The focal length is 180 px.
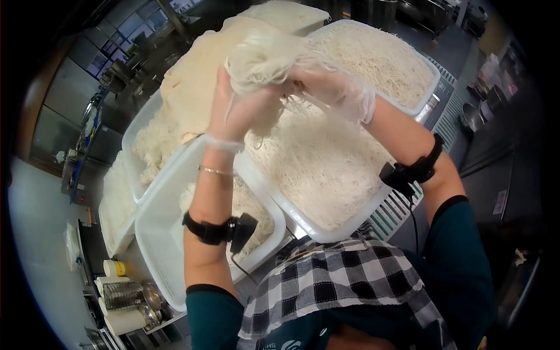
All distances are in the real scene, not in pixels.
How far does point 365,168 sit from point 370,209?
101mm

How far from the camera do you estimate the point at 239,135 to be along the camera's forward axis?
0.672ft

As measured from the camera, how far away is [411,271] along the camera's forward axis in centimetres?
15.5

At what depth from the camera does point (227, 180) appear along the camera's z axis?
0.24 meters

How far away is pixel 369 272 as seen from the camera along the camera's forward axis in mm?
185

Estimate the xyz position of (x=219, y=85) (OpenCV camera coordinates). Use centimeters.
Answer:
(-7.6, -11.7, 19.2)

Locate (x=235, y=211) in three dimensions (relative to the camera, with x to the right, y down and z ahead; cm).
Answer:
(-14.8, 10.6, 57.1)

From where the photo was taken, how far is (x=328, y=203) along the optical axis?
0.43 m

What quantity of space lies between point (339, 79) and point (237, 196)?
1.638ft

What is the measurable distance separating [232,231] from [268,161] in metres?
0.27

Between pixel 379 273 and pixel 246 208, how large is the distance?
1.513 feet

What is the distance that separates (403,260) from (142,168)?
98.5 centimetres

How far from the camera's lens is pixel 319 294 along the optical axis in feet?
0.55

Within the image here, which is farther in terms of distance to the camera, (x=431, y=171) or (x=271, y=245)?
(x=271, y=245)

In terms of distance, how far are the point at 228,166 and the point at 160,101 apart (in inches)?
33.21

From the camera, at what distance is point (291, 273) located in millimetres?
232

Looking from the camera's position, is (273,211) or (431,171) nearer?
(431,171)

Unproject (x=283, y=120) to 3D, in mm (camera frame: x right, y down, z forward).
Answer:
(9, -161, 473)

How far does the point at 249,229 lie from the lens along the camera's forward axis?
0.867ft

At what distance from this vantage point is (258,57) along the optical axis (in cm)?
16.6
